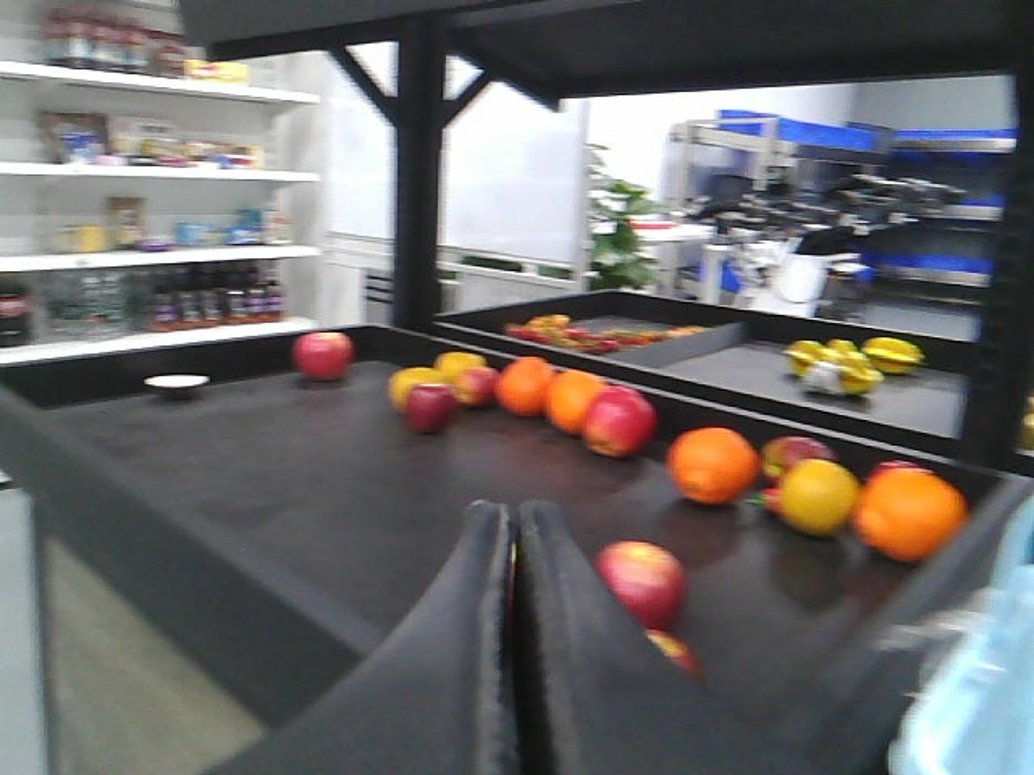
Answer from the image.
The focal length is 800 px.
Question: In a horizontally mirrored copy of this shot, the bright apple at (619, 428) sits on which side of the darker apple at (325, 354), right or left?
Answer: Left.

Question: Cutting a strip off one side of this photo to lose the bright apple at (619, 428) but keep the darker apple at (325, 354), which side should I cut, right or left?
Answer: Right.

